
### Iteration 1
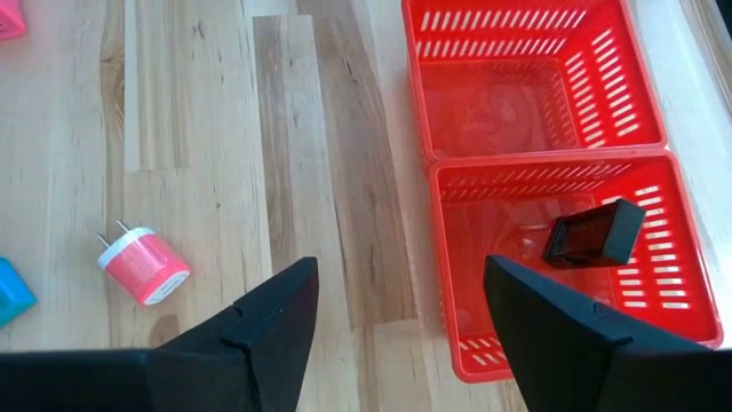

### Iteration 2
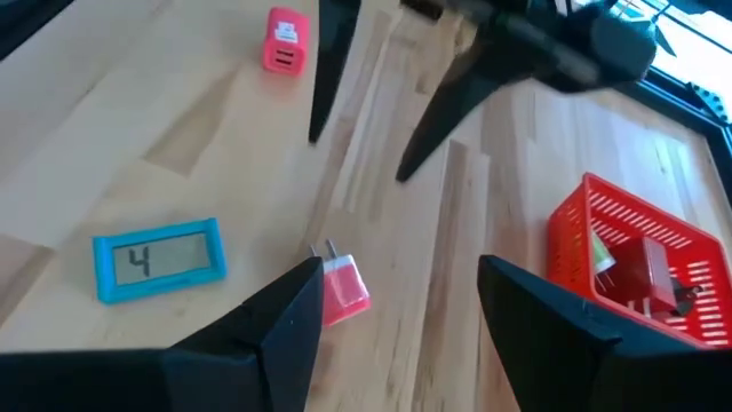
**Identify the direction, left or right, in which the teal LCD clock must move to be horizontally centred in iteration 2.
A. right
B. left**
A.

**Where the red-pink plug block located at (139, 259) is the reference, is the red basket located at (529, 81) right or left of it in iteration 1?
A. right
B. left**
A.

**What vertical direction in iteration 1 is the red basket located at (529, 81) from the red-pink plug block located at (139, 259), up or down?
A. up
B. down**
A.

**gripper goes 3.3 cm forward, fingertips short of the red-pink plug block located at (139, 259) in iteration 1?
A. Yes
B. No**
A.

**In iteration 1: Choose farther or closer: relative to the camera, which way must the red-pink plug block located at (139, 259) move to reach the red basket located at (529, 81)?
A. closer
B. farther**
B.

